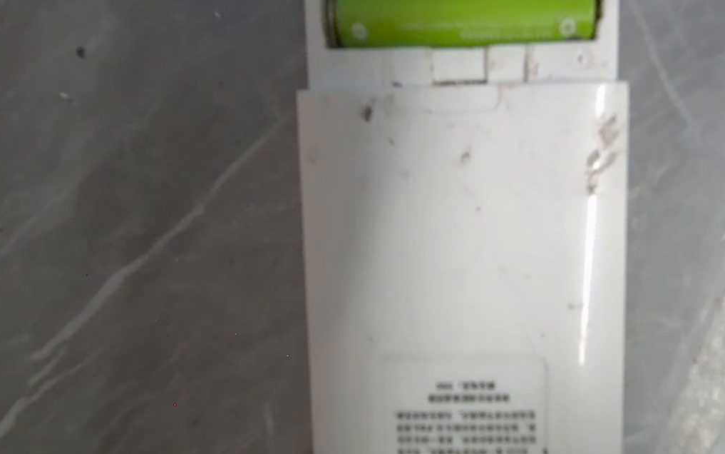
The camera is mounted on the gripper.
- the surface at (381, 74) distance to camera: 8 cm.
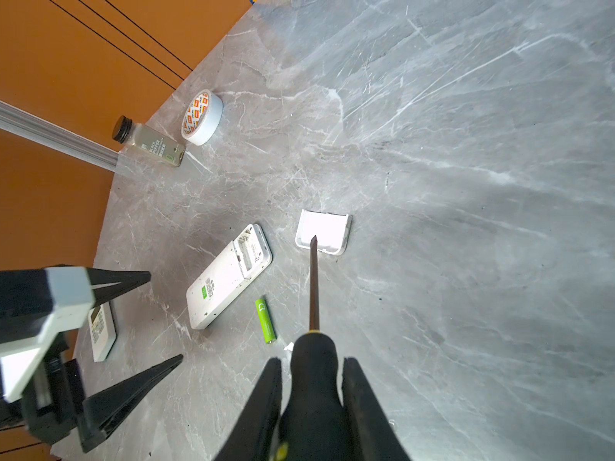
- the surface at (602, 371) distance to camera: 13 cm.
